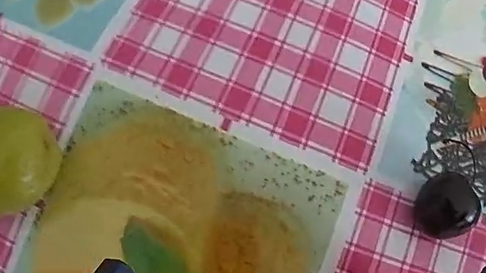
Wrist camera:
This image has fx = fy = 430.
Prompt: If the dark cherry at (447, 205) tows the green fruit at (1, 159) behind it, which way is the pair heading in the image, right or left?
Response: Right

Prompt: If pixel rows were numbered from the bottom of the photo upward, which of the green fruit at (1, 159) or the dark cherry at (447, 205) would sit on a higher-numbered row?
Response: The green fruit

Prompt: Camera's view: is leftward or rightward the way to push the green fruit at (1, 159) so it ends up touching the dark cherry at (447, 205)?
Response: Rightward

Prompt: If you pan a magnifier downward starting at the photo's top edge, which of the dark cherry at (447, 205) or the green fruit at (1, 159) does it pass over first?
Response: The green fruit

